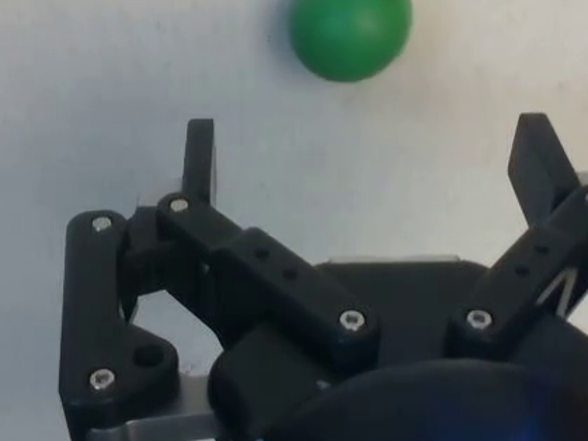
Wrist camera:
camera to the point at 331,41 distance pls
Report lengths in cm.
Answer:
About 28.6 cm
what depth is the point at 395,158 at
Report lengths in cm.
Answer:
About 35.9 cm
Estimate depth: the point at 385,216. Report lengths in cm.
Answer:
About 37.7 cm
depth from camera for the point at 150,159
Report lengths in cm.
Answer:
About 36.1 cm
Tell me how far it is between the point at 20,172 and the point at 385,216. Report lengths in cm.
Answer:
About 16.0 cm
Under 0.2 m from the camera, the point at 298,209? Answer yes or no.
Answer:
No
